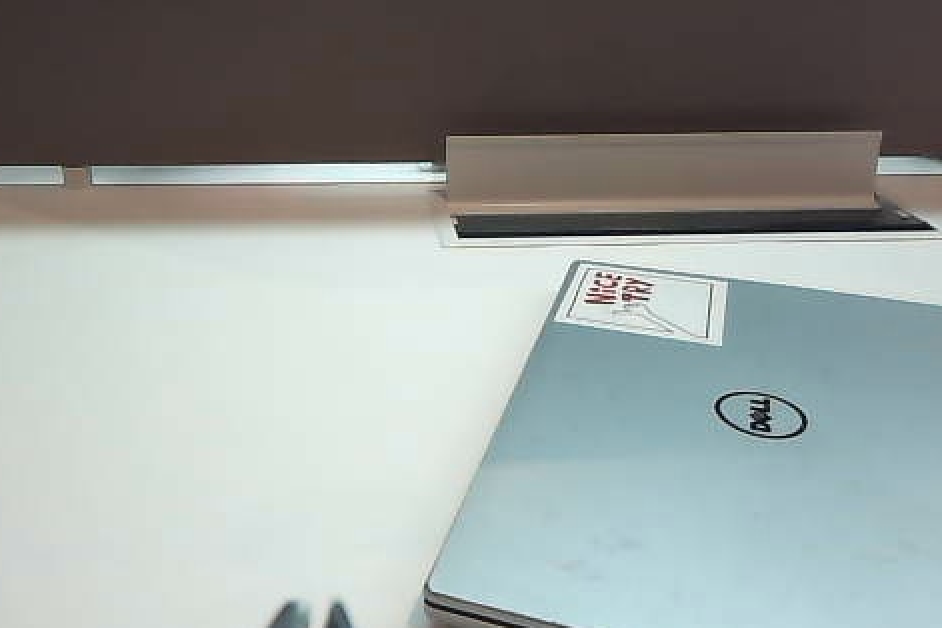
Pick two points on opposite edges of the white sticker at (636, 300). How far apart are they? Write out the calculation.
Actual span: about 9.2 cm
Edges: (568, 291), (725, 313)
Span in pixels = sqrt((725 - 568)^2 + (313 - 291)^2) = 159 px
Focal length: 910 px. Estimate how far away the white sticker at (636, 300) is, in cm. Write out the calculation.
Depth = focal length * actual span / span in pixels = 910 * 9.2 / 159 = 52.7 cm
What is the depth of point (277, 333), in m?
0.553
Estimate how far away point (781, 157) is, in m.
0.799
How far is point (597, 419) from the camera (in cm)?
42.7
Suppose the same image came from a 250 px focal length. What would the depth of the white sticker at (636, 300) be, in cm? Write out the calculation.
Depth = focal length * actual span / span in pixels = 250 * 9.2 / 159 = 14.5 cm
